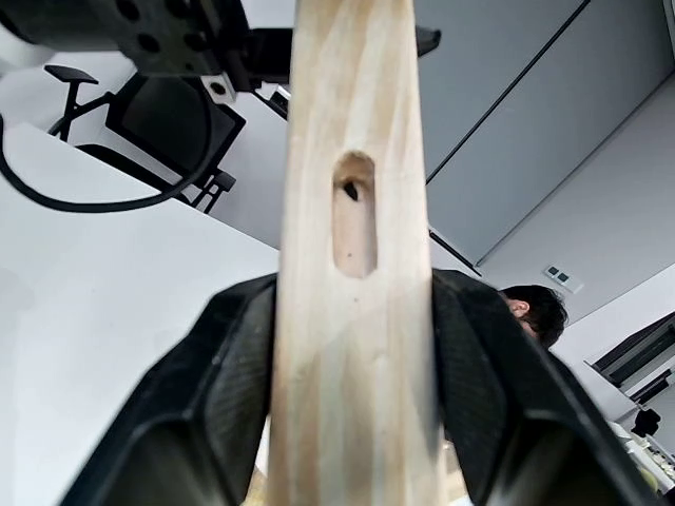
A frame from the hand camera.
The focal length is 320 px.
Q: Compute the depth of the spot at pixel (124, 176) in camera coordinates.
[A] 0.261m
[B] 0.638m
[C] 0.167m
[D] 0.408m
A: B
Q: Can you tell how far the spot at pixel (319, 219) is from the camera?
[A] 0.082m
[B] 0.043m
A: A
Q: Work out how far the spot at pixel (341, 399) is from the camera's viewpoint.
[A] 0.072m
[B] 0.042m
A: A
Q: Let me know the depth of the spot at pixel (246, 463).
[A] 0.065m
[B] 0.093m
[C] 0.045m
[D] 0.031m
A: A
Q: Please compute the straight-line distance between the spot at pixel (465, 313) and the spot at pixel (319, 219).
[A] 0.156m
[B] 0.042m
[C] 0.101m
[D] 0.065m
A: B
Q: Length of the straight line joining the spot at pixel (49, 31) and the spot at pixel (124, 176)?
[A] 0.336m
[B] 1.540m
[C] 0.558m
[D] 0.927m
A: C
